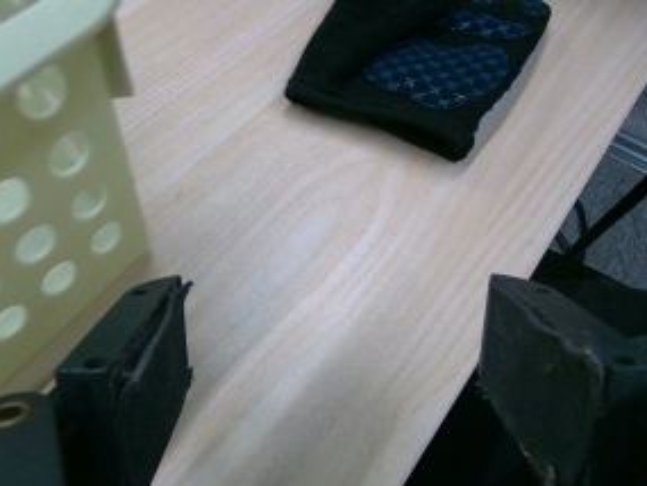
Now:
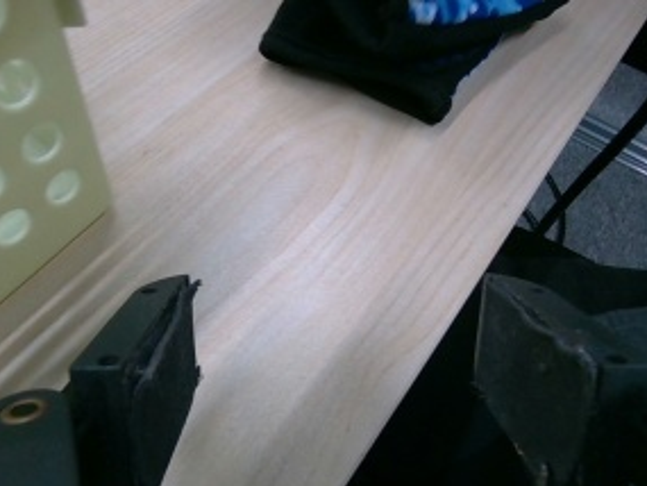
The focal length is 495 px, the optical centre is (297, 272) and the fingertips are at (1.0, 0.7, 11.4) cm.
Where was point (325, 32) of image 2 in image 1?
[349, 75]
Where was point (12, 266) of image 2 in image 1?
[58, 312]
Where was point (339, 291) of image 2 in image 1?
[368, 332]
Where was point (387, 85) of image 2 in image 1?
[410, 124]
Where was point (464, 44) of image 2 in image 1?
[483, 80]
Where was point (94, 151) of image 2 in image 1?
[134, 201]
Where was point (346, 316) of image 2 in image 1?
[375, 357]
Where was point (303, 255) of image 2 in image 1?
[332, 296]
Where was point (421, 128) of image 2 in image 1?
[444, 165]
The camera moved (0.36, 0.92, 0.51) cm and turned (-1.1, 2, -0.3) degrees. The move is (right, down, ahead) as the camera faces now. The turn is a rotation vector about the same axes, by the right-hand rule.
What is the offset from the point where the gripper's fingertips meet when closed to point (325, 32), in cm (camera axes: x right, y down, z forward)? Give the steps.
Match in image 1: (349, 75)
Lens distortion: small
With the camera's turn undone = (349, 75) rotated by (1.1, -2, 0.3) degrees = (333, 65)
Shift in y = 65 - 32 = 33 px
Pixels from centre = 65 - 272 = -207 px
Depth = (focal length * move down - pixels from centre * move ahead) / shift = (495 * 0.92 - (-207) * 0.51) / 33 = (455.4 - (-105.57)) / 33 = 560.97 / 33 = 17.0 cm
Right of the camera = (x - centre x) * depth / focal length = (325 - 297) * 17.0 / 495 = 1.0 cm
Down from the camera = (y - centre y) * depth / focal length = (32 - 272) * 17.0 / 495 = -8.2 cm
Offset = (right, down, depth) - fingertips = (1.0, -8.2, 17.0) - (1.0, 0.7, 11.4) = (0.0, -8.9, 5.6) cm
Between the fingers? no
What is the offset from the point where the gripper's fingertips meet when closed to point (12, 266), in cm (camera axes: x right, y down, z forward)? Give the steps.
Match in image 1: (58, 312)
Lens distortion: small
With the camera's turn undone = (58, 312) rotated by (1.1, -2, 0.3) degrees = (36, 302)
Shift in y = 302 - 266 = 36 px
Pixels from centre = 302 - 272 = 30 px
Depth = (focal length * move down - pixels from centre * move ahead) / shift = (495 * 0.92 - 30 * 0.51) / 36 = (455.4 - 15.3) / 36 = 440.1 / 36 = 12.2 cm
Right of the camera = (x - centre x) * depth / focal length = (12 - 297) * 12.2 / 495 = -7.0 cm
Down from the camera = (y - centre y) * depth / focal length = (266 - 272) * 12.2 / 495 = -0.1 cm
Offset = (right, down, depth) - fingertips = (-7.0, -0.1, 12.2) - (1.0, 0.7, 11.4) = (-8.0, -0.8, 0.8) cm
Between the fingers? no
